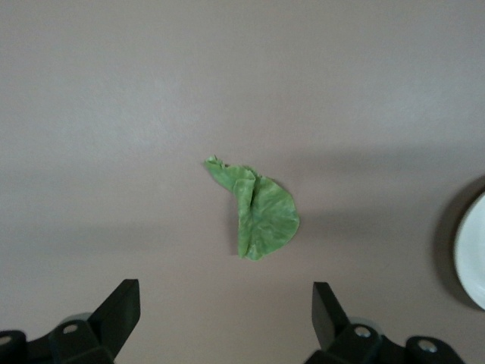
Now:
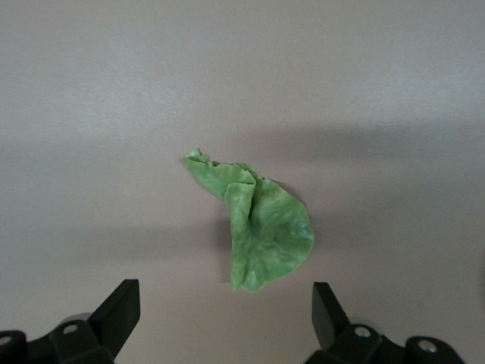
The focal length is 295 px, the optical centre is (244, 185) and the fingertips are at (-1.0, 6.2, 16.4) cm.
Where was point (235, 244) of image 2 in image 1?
[240, 223]
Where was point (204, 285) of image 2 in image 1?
[217, 256]
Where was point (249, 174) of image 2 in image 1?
[251, 172]
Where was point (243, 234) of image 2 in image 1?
[247, 215]
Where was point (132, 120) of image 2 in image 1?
[168, 135]
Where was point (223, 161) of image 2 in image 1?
[232, 163]
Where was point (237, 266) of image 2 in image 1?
[242, 239]
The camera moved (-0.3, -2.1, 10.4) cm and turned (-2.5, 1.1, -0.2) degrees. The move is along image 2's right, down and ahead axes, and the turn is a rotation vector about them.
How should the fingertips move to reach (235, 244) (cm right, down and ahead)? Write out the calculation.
In image 1: (240, 223)
Lens distortion: small
Without the rotation = (240, 223) rotated by (2.5, -1.1, 0.2) degrees = (234, 210)
Disparity in y = 210 − 244 = -34 px
Pixels from centre = 210 − 185 = 25 px
Depth = (focal length × move down − pixels from centre × move ahead) / disparity = (295 × (-2.1) − 25 × 10.4) / (-34) = (-619.5 − 260) / (-34) = -879.5 / (-34) = 25.9 cm
Right of the camera = (x − centre x) × depth / focal length = (235 − 244) × 25.9 / 295 = -0.8 cm
Down from the camera = (y − centre y) × depth / focal length = (244 − 185) × 25.9 / 295 = 5.2 cm
Offset = (right, down, depth) − fingertips = (-0.8, 5.2, 25.9) − (-1.0, 6.2, 16.4) = (0.2, -1.0, 9.5) cm
Would closing now pinch that exact spot? no
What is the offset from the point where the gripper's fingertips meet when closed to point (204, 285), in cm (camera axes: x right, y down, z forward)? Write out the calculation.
In image 1: (217, 256)
Lens distortion: small
Without the rotation = (217, 256) rotated by (2.5, -1.1, 0.2) degrees = (211, 243)
Disparity in y = 243 − 285 = -42 px
Pixels from centre = 243 − 185 = 58 px
Depth = (focal length × move down − pixels from centre × move ahead) / disparity = (295 × (-2.1) − 58 × 10.4) / (-42) = (-619.5 − 603.2) / (-42) = -1222.7 / (-42) = 29.1 cm
Right of the camera = (x − centre x) × depth / focal length = (204 − 244) × 29.1 / 295 = -3.9 cm
Down from the camera = (y − centre y) × depth / focal length = (285 − 185) × 29.1 / 295 = 9.9 cm
Offset = (right, down, depth) − fingertips = (-3.9, 9.9, 29.1) − (-1.0, 6.2, 16.4) = (-2.9, 3.7, 12.7) cm
Would closing now pinch that exact spot? no
